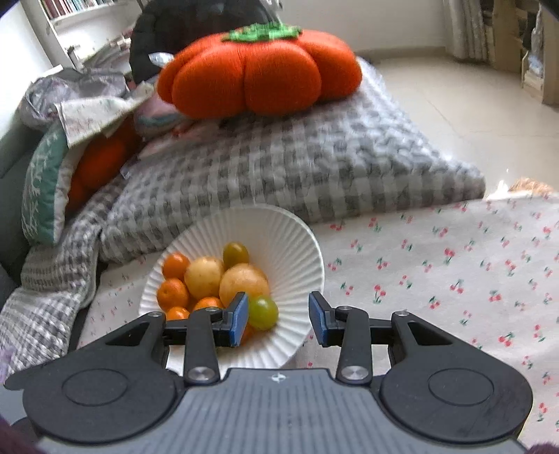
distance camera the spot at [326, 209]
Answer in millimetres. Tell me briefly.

Estimated at 293 millimeters.

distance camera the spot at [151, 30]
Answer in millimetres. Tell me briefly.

Estimated at 739 millimeters.

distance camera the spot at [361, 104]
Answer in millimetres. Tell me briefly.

Estimated at 336 millimeters.

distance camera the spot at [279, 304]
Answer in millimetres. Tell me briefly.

Estimated at 236 millimeters.

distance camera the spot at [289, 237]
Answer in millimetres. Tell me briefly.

Estimated at 261 millimeters.

